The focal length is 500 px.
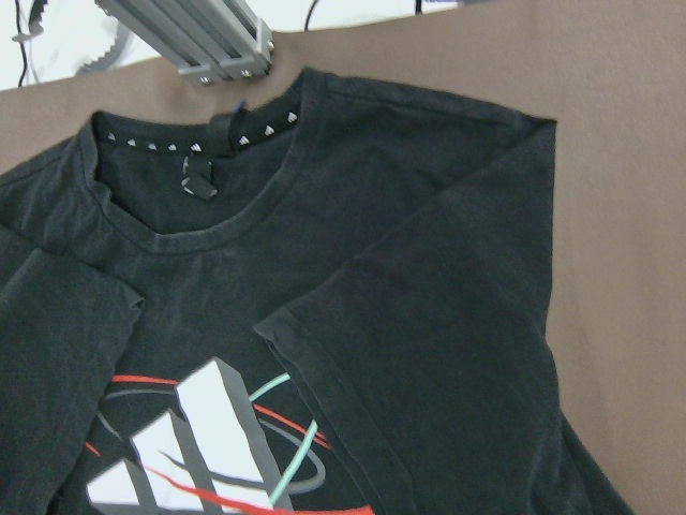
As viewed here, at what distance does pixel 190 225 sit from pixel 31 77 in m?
0.387

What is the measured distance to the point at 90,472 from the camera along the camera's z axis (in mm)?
353

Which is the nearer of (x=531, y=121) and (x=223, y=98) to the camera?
(x=531, y=121)

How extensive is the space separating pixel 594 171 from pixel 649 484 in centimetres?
17.4

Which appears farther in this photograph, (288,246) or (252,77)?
(252,77)

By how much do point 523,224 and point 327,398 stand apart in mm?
160

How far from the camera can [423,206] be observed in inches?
12.33

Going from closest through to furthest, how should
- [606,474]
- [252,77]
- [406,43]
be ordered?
[606,474]
[406,43]
[252,77]

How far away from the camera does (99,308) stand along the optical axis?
374 millimetres

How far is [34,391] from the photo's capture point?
0.379 metres

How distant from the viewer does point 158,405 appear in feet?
1.147

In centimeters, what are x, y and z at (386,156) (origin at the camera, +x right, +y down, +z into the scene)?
(2.8, -6.6, 32.7)

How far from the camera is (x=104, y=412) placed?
0.358 meters

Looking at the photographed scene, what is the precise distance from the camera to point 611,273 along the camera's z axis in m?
0.281

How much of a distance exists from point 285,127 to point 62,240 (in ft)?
0.663

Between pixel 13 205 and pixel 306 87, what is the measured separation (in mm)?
268

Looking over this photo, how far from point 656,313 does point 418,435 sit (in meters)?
0.149

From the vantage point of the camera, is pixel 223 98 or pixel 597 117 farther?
pixel 223 98

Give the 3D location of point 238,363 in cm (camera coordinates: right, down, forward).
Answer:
(-7.2, 7.3, 33.8)

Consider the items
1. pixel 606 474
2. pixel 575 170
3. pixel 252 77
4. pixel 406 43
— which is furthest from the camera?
pixel 252 77

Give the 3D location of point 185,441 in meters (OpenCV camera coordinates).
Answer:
(-0.108, 0.127, 0.339)

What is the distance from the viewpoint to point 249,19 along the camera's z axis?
33.1 cm

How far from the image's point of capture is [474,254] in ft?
0.974
